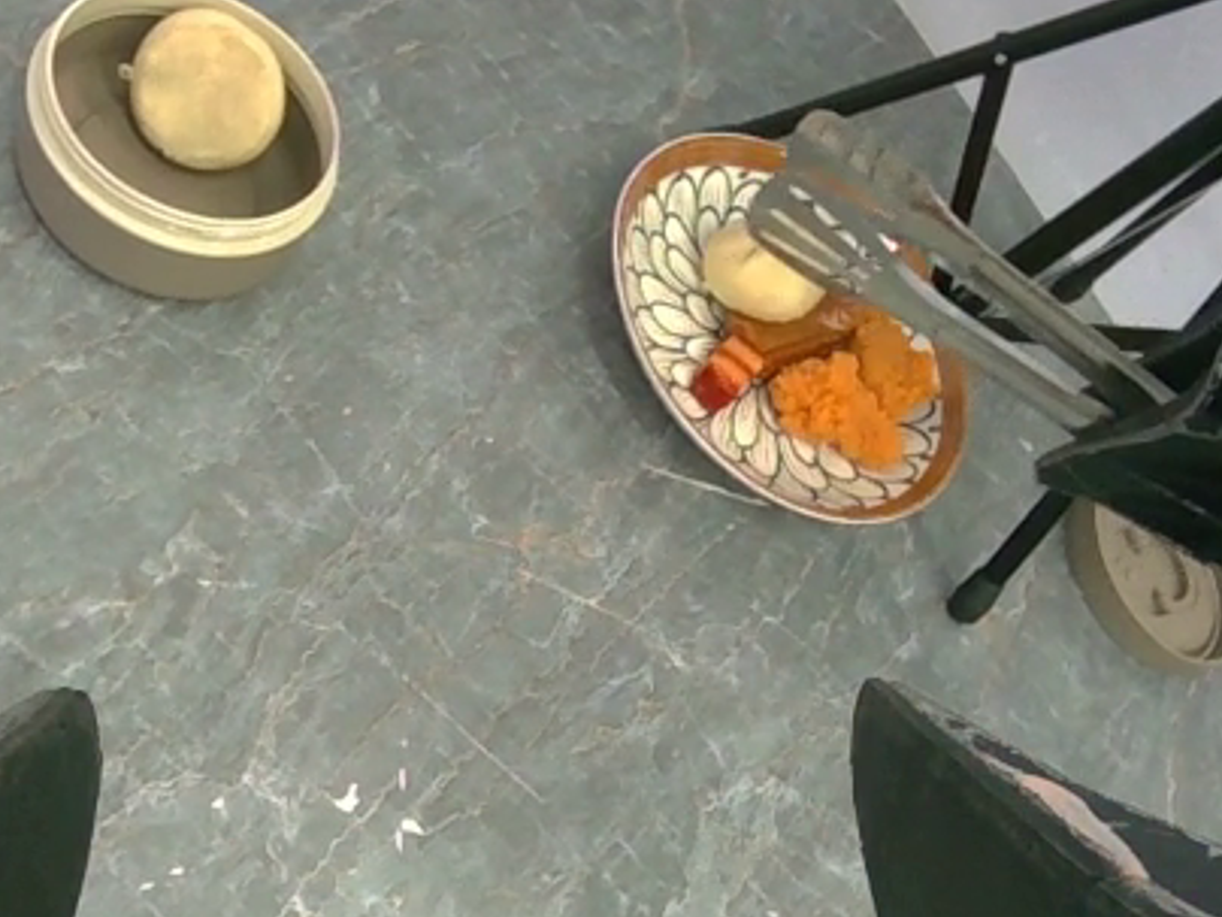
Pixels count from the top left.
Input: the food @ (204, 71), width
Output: Something like 58 mm.
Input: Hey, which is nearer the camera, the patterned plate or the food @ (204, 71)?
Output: The food, it seems.
